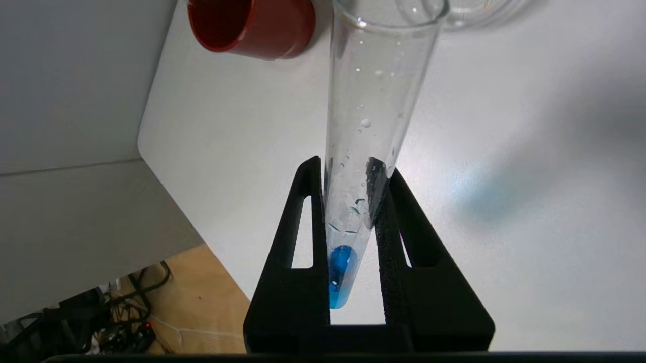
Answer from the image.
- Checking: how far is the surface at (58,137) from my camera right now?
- 445 millimeters.
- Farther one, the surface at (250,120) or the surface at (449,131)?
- The surface at (250,120).
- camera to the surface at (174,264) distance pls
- 2137 millimeters.
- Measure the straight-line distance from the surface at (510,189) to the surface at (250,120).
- 279 millimeters.
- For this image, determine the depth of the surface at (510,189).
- 246 millimeters.
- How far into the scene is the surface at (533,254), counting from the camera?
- 243 millimeters.
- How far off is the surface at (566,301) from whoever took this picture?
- 235 millimeters.
